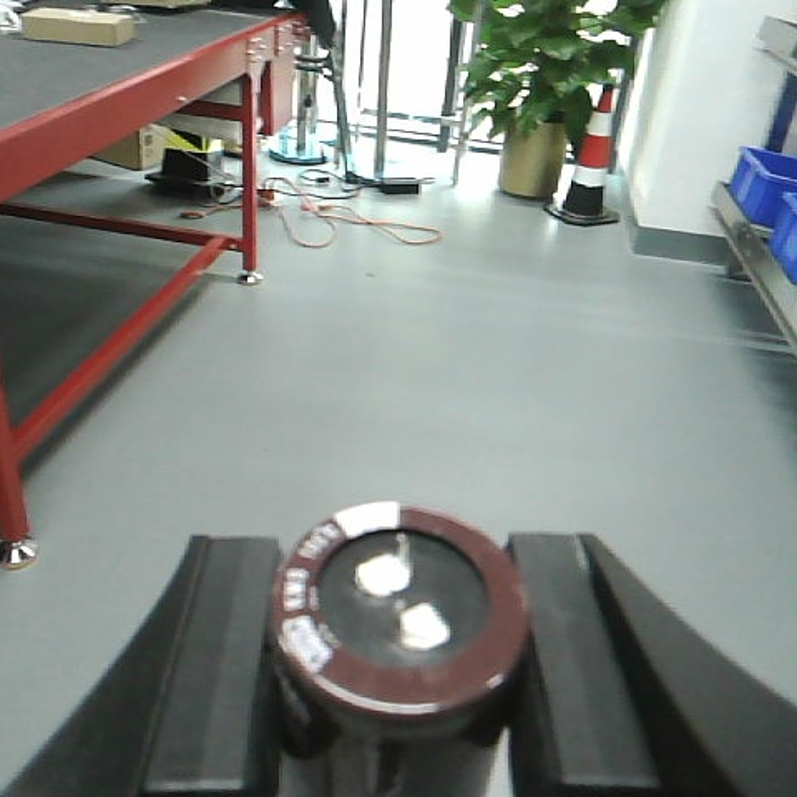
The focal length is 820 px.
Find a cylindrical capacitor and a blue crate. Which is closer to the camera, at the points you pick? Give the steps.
Cylindrical capacitor: pixel (400, 618), depth ≈ 9.5 cm
Blue crate: pixel (766, 175), depth ≈ 241.5 cm
Compare the depths: 9.5 < 241.5
Closer to the camera: cylindrical capacitor
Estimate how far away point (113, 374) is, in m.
2.147
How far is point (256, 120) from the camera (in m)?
2.408
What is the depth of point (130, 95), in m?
1.695
